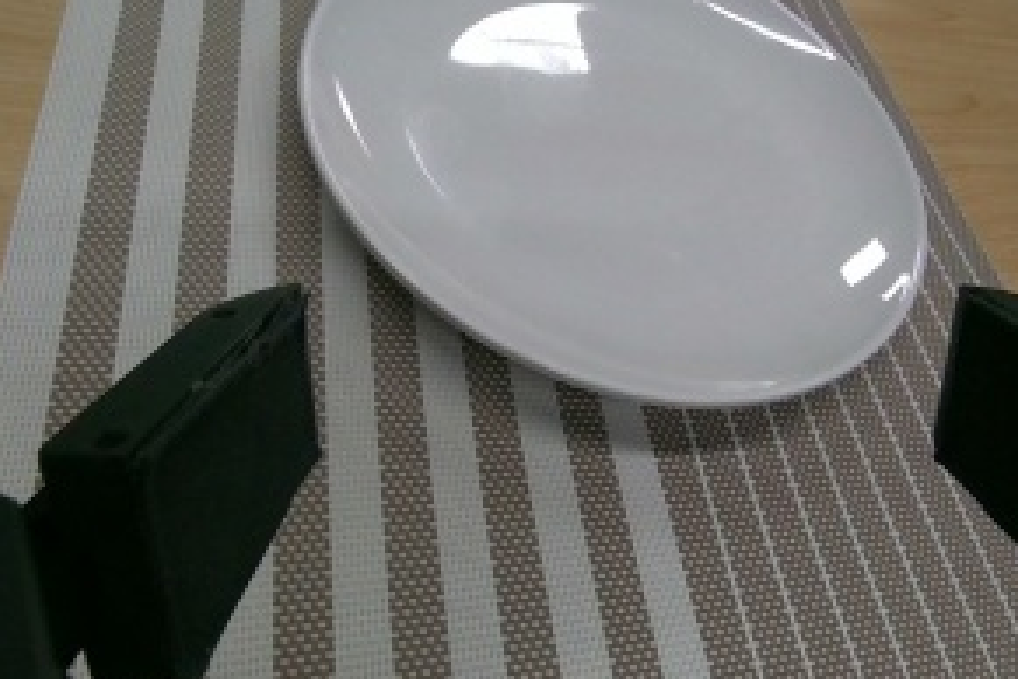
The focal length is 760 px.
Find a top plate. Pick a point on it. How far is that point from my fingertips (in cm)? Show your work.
Where the fingertips would meet: at (624, 330), depth ≈ 11.4 cm
Top plate: at (613, 166), depth ≈ 24.5 cm
Forward = object depth - fingertip depth = 24.5 - 11.4 = 13.1 cm
Right of the fingertips ≈ 0.8 cm
Down from the fingertips ≈ -4.4 cm
Distance = sqrt(forward^2 + right^2 + down^2) = sqrt(13.1^2 + 0.8^2 + (-4.4)^2) = 13.8 cm
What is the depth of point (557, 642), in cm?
16.1
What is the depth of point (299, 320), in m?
0.084
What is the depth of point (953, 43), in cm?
35.7
